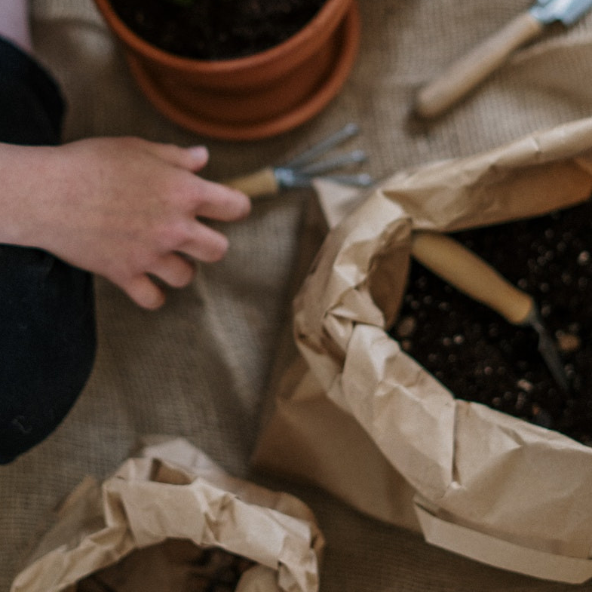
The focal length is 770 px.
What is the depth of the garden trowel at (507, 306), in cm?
66.0
